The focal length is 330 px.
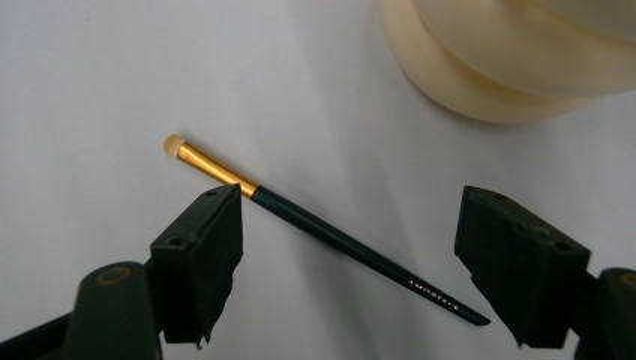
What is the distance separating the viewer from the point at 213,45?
142 millimetres

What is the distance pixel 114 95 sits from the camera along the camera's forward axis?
141 mm

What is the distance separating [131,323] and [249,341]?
0.315 feet

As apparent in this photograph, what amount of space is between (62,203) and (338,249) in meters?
0.120

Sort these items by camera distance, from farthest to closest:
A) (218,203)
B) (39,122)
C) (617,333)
(39,122), (218,203), (617,333)

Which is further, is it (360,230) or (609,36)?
(360,230)

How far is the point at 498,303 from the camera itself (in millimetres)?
80

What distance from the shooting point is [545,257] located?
2.57 inches

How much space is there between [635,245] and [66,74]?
256 millimetres

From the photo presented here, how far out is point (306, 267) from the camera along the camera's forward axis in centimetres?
13.7

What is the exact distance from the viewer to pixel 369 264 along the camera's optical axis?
0.441 feet

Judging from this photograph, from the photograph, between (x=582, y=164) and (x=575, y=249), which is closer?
(x=575, y=249)

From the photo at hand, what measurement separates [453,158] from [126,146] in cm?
14.1

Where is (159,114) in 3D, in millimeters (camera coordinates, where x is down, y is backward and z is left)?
(-28, -141, 68)

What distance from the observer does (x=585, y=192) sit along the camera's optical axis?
0.139 m

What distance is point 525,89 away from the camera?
9.4 cm

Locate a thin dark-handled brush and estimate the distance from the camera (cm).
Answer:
(323, 228), 13.5 cm

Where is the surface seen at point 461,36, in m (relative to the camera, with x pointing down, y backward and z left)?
(-0.039, -0.087, -0.039)
